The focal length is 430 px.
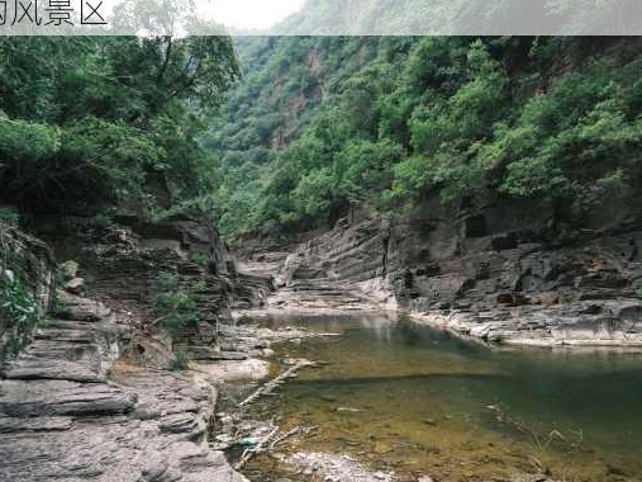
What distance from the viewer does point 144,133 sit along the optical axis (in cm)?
1284

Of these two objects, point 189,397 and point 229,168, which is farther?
point 229,168

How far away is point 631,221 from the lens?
1630 centimetres

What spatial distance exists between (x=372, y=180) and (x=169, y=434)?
28210 millimetres

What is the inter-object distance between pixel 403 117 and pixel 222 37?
18.8 metres

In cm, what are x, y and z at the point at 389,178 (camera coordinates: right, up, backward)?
(501, 459, -3137)

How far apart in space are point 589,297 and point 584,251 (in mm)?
2465

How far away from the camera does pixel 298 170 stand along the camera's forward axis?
45.0 m

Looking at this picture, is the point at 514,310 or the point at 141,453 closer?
the point at 141,453

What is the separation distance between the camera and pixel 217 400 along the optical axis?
798 cm

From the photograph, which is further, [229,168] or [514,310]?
[229,168]

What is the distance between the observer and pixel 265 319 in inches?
865

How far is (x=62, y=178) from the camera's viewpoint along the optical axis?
459 inches

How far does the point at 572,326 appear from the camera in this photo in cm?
1455

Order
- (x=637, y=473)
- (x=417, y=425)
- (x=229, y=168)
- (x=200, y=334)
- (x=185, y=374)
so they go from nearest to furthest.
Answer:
(x=637, y=473), (x=417, y=425), (x=185, y=374), (x=200, y=334), (x=229, y=168)

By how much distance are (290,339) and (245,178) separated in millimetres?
49011

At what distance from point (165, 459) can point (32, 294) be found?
3.55 m

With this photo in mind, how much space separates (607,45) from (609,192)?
368 inches

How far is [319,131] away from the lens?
1801 inches

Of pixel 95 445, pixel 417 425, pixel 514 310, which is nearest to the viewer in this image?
pixel 95 445

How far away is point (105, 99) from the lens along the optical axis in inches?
546

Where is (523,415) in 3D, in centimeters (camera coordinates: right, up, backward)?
(362, -311, -766)

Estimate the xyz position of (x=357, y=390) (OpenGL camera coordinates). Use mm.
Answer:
(779, -3152, -9123)
